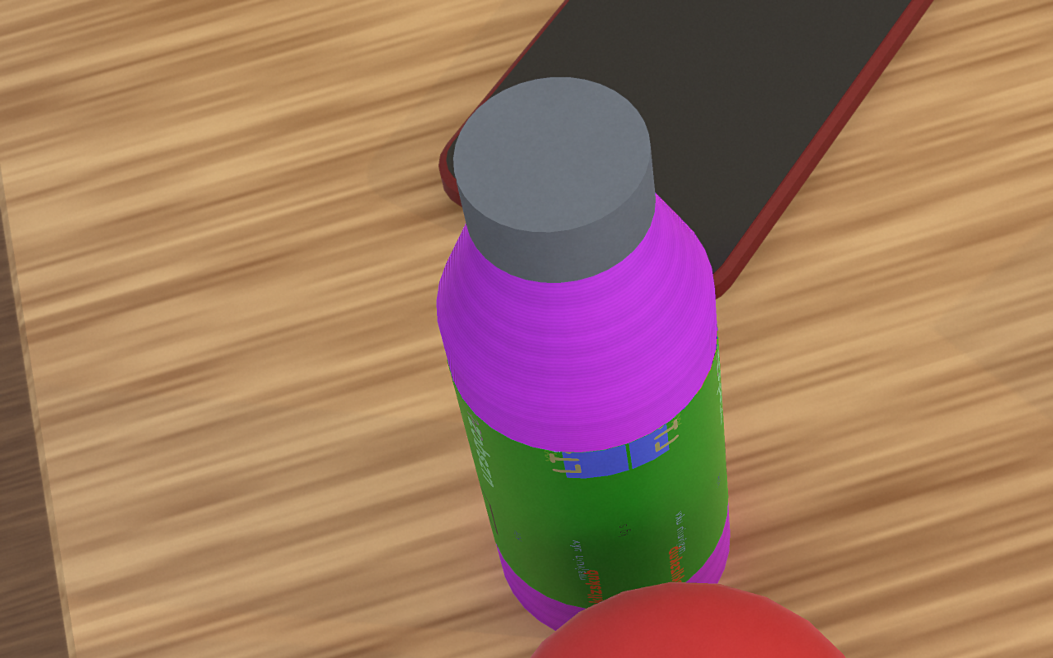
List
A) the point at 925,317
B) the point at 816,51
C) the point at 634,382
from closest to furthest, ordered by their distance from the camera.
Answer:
the point at 634,382, the point at 925,317, the point at 816,51

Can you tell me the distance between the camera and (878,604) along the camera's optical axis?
0.397m

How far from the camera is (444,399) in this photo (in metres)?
0.434

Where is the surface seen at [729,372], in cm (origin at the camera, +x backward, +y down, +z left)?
(-43.0, 0.9, -4.3)

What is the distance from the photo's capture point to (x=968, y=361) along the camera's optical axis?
0.425 meters

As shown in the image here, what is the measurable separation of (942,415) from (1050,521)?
31 mm

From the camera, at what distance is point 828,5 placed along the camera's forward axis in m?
0.473

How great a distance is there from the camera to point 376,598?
1.345 ft

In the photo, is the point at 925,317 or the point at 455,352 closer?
the point at 455,352

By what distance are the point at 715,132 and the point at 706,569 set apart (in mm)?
111

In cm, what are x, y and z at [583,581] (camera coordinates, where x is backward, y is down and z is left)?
(-37.7, 4.7, -1.1)

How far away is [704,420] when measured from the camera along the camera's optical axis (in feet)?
1.154

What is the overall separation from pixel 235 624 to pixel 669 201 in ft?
0.427

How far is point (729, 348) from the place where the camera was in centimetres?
43.4

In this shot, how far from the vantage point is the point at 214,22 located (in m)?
0.503

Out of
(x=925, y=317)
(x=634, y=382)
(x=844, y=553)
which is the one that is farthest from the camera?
(x=925, y=317)

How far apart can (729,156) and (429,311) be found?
74 mm

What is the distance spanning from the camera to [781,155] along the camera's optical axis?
450mm

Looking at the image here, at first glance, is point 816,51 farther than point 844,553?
Yes

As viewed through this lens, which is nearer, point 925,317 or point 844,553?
point 844,553

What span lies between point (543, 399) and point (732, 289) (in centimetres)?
12.3

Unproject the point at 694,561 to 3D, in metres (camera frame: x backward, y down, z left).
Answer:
(-0.384, 0.044, -0.032)

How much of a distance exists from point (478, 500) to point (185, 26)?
0.157 metres
